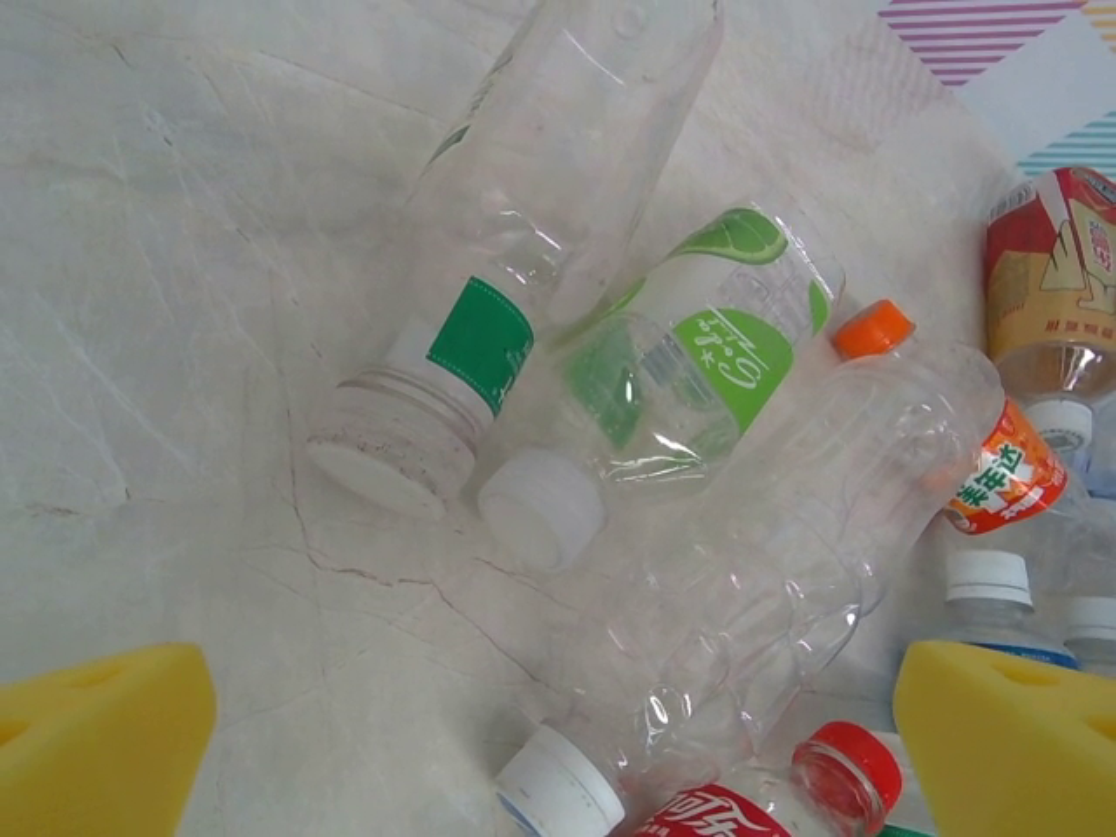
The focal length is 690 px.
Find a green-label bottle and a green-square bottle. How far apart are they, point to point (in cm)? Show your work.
Green-label bottle: pixel (715, 340), depth ≈ 20.5 cm
Green-square bottle: pixel (508, 262), depth ≈ 18.0 cm
Difference across the image ≈ 6.3 cm
Depth difference = 20.5 − 18.0 = 2.5 cm
Total distance = √(difference across the image² + depth difference²) = √(6.3² + 2.5²) = 6.8 cm
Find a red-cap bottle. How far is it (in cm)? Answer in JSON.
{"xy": [837, 775], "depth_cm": 22.0}
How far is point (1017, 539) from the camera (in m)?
0.312
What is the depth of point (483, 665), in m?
0.202
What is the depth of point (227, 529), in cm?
17.5
